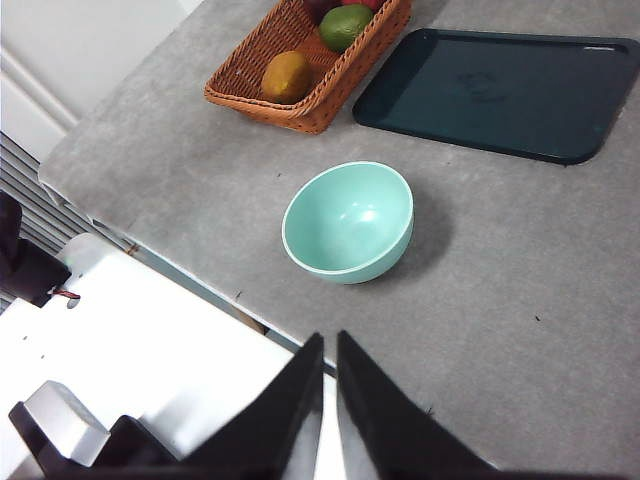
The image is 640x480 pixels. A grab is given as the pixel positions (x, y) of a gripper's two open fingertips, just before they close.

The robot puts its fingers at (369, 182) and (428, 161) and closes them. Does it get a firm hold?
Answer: No

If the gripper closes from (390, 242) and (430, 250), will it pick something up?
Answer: Yes

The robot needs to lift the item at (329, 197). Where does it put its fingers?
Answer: [[378, 209], [418, 185]]

